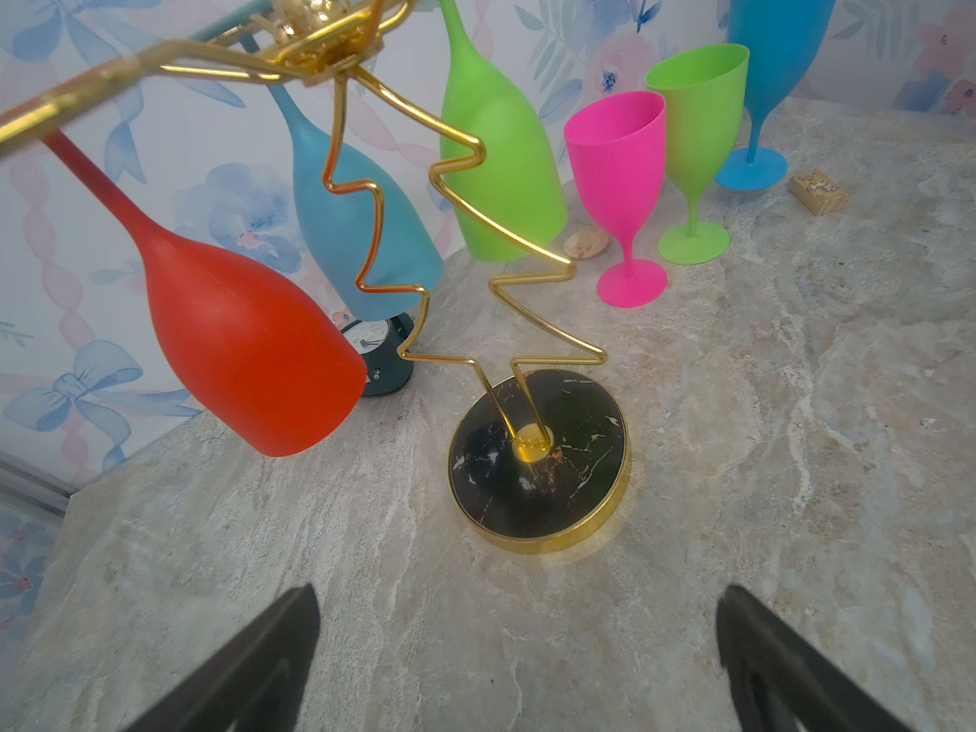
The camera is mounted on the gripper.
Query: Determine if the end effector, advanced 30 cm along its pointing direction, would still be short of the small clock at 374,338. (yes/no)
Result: Yes.
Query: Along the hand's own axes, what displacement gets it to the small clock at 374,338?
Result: 15.1 cm left, 8.9 cm down, 36.7 cm forward.
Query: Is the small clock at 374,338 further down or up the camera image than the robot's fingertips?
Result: Up.
